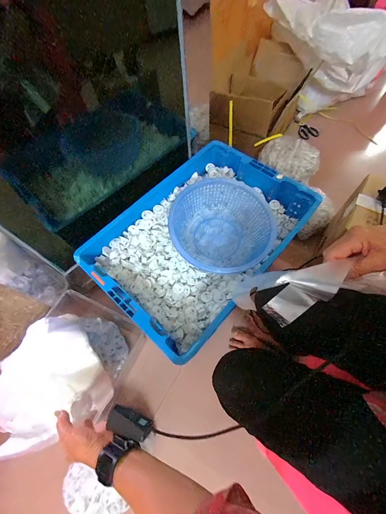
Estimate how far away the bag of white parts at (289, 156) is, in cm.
94.0
